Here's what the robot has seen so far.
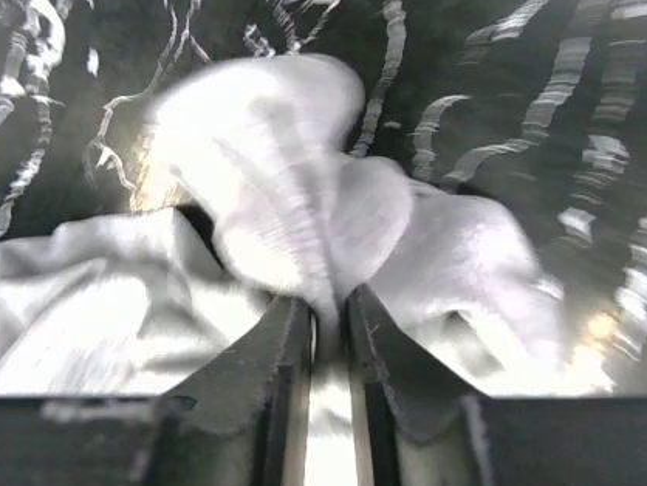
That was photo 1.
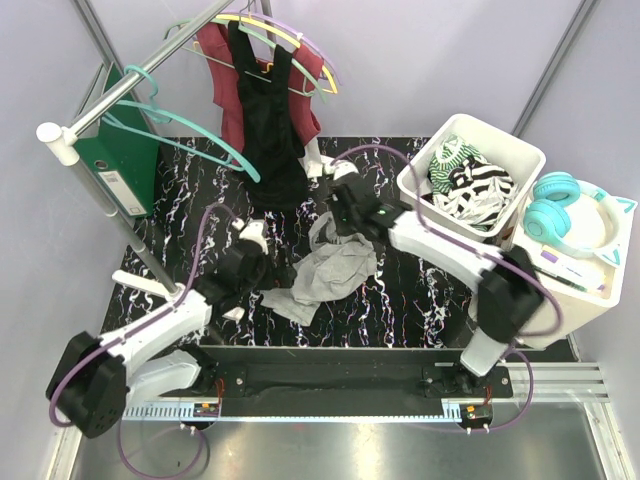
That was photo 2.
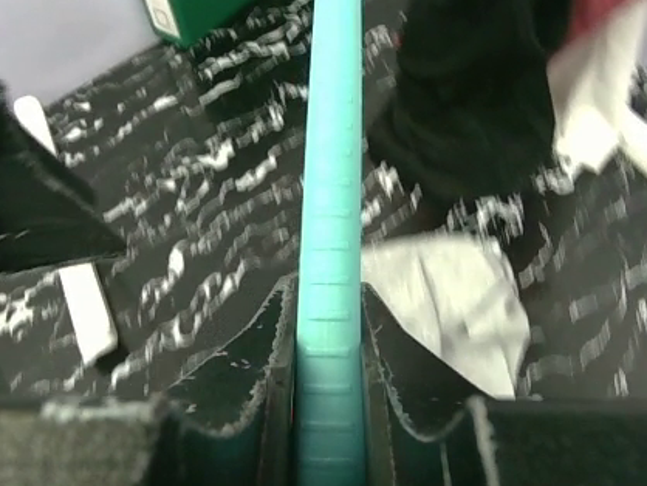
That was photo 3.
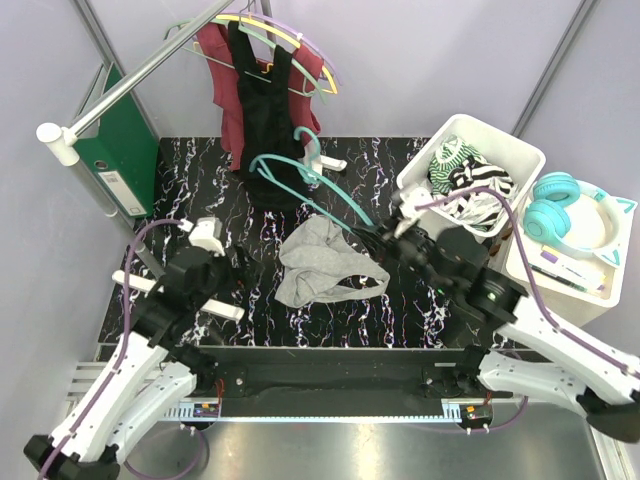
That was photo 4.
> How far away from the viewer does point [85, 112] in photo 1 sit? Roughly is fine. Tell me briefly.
Approximately 27 cm.
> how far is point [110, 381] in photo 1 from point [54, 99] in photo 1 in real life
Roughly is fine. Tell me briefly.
Approximately 13 cm.
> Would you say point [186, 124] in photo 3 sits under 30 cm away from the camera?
no
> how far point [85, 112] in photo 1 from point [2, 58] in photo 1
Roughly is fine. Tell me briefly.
roughly 5 cm
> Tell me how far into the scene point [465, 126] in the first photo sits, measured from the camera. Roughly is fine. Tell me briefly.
26 cm from the camera.
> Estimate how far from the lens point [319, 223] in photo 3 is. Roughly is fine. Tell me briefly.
It's roughly 11 cm from the lens.
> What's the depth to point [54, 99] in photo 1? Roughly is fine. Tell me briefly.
Close to 27 cm.
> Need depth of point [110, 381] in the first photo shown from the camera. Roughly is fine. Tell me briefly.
About 25 cm.
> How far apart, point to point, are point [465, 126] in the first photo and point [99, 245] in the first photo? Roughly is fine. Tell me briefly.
roughly 17 cm
